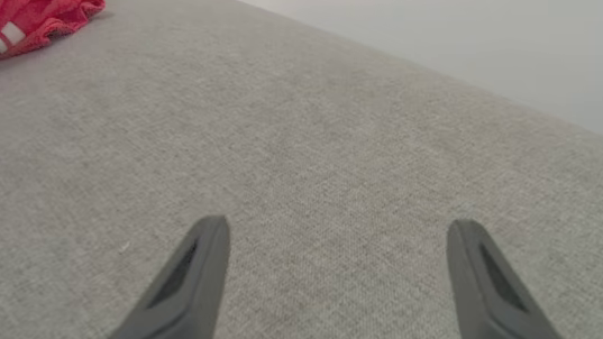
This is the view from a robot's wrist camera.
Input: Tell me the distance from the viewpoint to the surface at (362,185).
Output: about 208 mm
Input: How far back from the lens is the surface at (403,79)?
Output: about 277 mm
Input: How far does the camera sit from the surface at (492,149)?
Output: about 226 mm
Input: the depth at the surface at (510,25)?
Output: about 461 mm
